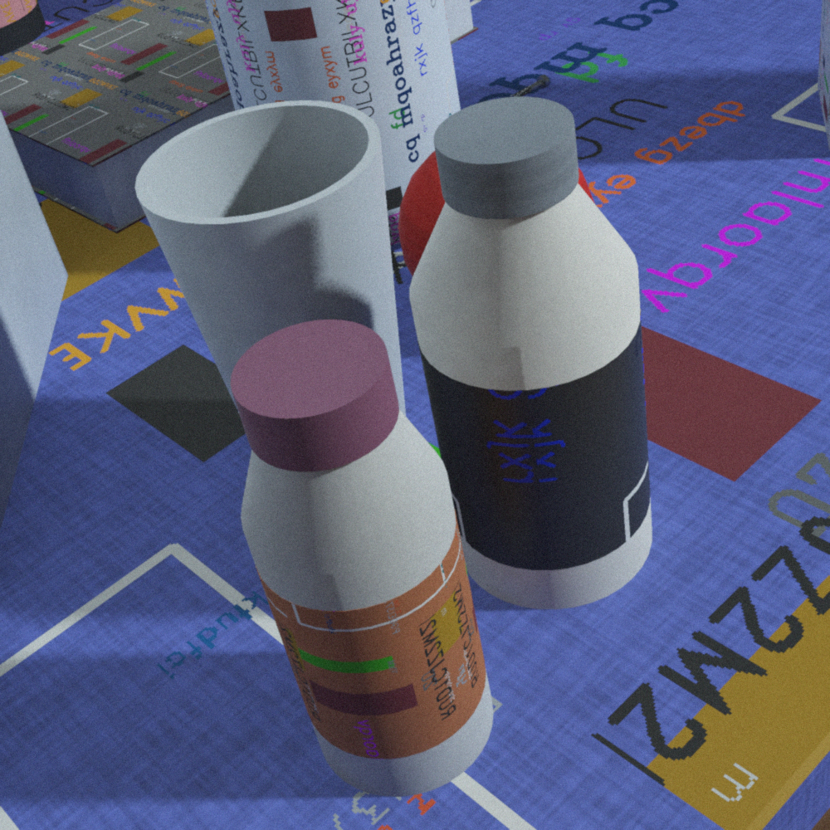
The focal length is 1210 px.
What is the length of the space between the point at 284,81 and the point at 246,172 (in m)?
0.082

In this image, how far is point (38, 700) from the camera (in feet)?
1.043

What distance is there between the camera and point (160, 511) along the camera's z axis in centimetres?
36.8

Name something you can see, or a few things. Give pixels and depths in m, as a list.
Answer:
- bottle [361, 560]: 0.230 m
- bolt [539, 83]: 0.546 m

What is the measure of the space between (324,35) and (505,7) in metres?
0.257

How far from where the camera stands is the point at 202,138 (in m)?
0.335

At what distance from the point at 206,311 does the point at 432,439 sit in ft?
0.293

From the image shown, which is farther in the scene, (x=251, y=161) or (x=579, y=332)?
(x=251, y=161)

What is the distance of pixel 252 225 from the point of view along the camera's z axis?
0.951ft

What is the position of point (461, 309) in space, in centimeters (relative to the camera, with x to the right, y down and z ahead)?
(1.0, -2.3, 26.3)

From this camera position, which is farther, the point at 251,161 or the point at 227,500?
the point at 227,500

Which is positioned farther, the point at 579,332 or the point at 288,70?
the point at 288,70

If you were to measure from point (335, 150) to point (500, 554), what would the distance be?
0.122 metres

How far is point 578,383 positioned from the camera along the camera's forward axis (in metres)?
0.268

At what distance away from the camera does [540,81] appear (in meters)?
0.546

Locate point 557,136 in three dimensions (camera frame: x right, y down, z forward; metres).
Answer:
(0.029, -0.058, 0.249)

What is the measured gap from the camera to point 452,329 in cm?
26.5

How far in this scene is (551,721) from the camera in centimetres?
28.7
